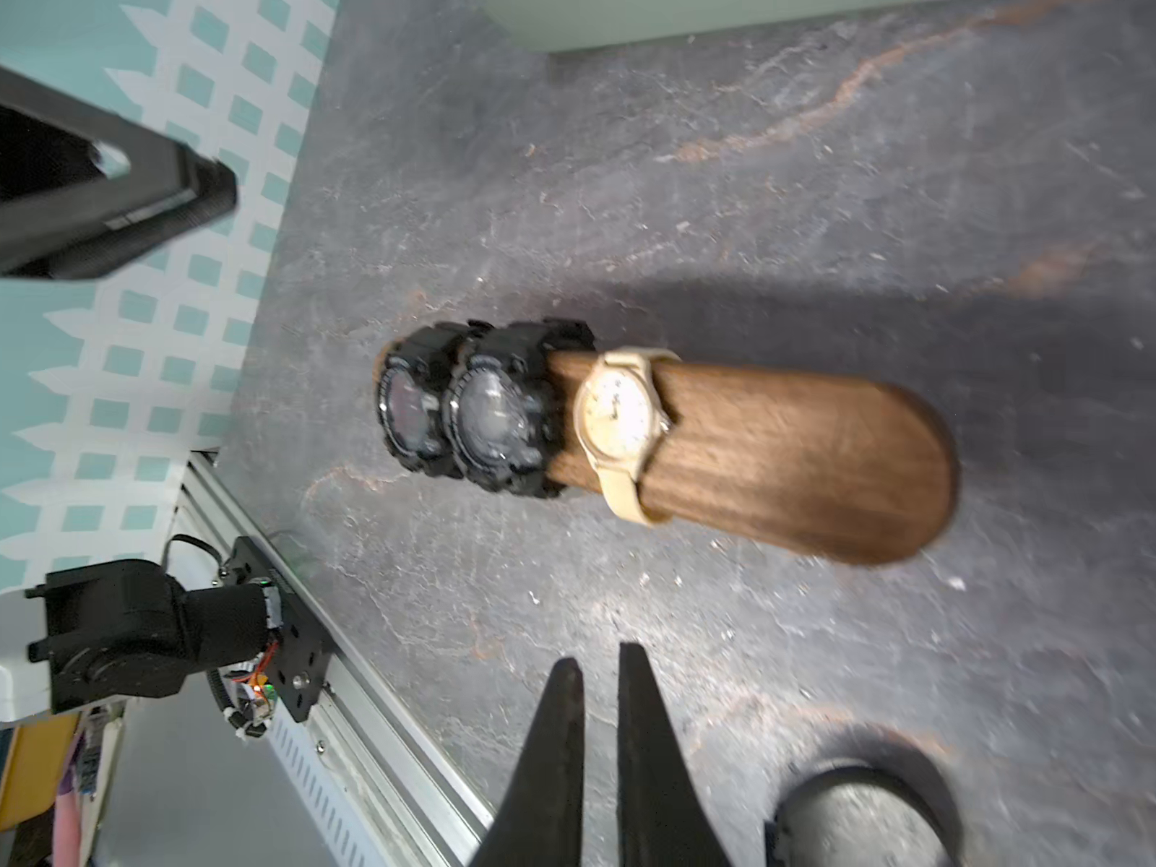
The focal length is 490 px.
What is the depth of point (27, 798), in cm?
68.7
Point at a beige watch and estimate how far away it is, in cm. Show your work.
Position in the image: (618, 417)
Edges: (612, 511), (628, 347)
Apparent span = √((628 − 612)² + (511 − 347)²) = 165 px
Physical span ≈ 5.7 cm
Distance = focal length × physical span ÷ apparent span = 490 × 5.7 ÷ 165 = 16.9 cm
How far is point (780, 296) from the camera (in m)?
0.234
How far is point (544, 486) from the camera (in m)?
0.206
